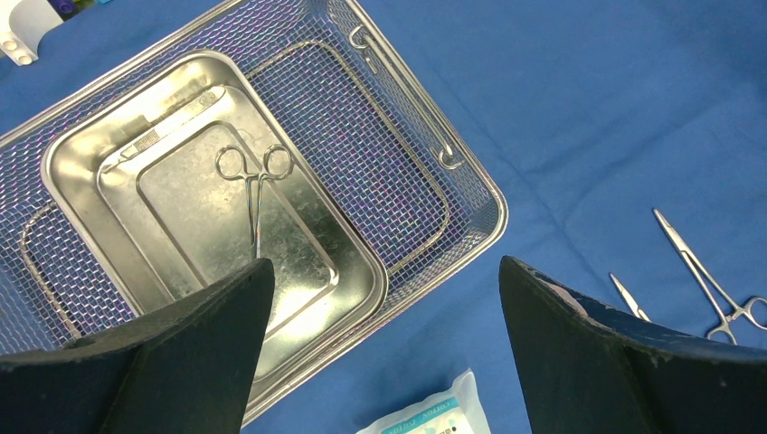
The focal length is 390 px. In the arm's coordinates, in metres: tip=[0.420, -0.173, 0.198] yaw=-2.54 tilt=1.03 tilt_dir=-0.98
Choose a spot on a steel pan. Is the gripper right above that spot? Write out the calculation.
Steel pan: pixel (68, 172)
Spot straight below the gripper: (382, 272)
Gap right in the picture: about -0.234 m
Gap up in the picture: about 0.076 m
Picture right, in the arm's axes = (cos(yaw), sin(yaw)) = (cos(-2.54), sin(-2.54)) = (-0.824, -0.566)
Picture up, in the arm's axes = (-sin(yaw), cos(yaw)) = (0.566, -0.824)
Move = gap right * picture right + gap up * picture up = -0.234 * (-0.824, -0.566) + 0.076 * (0.566, -0.824) = (0.236, 0.070) m
Target = tip + move = (0.420, -0.173) + (0.236, 0.070) = (0.656, -0.103) m
Distance to move = sqrt(0.236^2 + 0.070^2) = 0.246 m
Lined up (within 0.02 m)? 0.246 >= 0.02, so no
